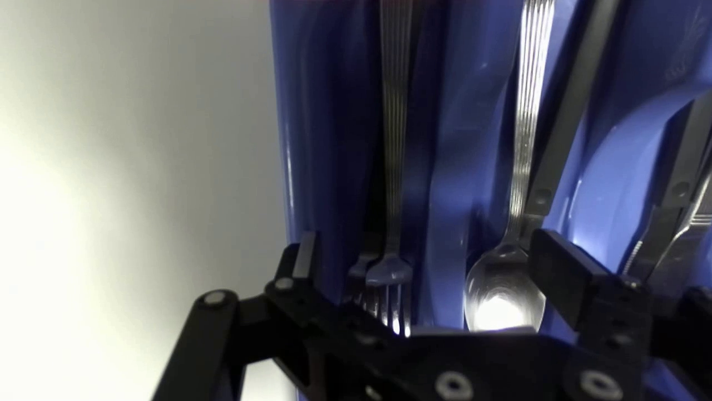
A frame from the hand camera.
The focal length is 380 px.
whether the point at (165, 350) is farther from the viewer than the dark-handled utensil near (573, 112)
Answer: yes
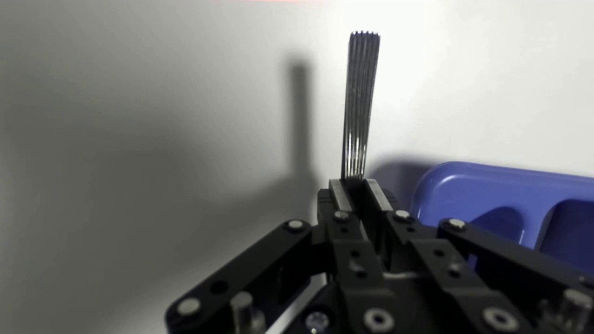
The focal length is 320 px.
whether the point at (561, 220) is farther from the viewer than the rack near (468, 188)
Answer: yes
